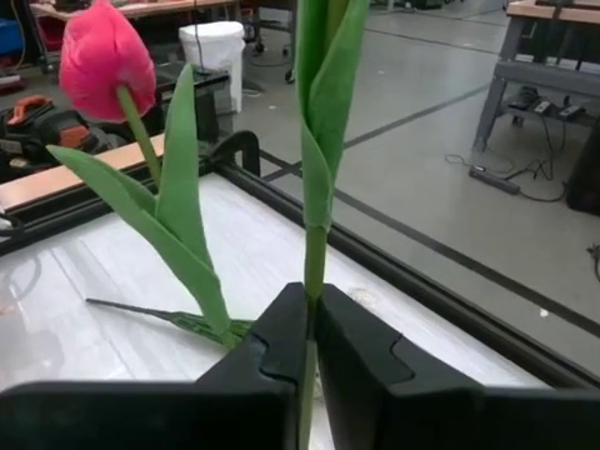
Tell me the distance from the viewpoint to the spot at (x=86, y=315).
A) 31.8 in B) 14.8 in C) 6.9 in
B
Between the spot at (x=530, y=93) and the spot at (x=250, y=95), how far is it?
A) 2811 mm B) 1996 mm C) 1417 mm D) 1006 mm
B
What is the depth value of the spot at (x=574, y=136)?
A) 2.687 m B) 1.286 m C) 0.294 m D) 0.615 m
A
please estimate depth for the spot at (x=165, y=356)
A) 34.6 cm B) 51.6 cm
A
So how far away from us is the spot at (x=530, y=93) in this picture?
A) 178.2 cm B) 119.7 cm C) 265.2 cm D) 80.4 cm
C
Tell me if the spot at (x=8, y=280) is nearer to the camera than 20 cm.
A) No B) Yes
A
